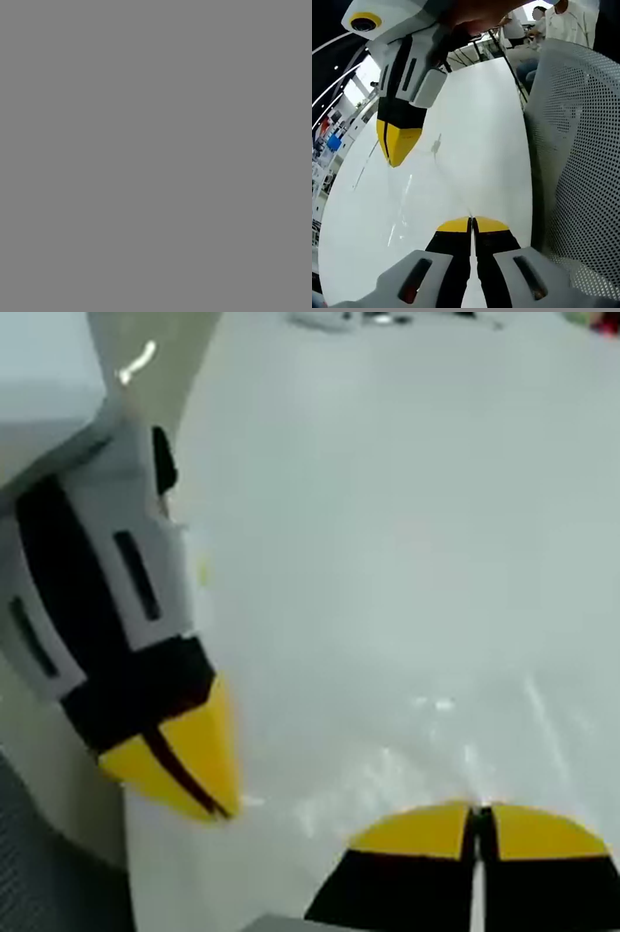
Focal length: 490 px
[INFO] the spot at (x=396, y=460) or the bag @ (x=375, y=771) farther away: spot at (x=396, y=460)
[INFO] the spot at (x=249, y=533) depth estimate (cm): 35.3
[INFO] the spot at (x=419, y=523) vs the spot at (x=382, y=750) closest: spot at (x=382, y=750)
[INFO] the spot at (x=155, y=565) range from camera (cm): 14.1
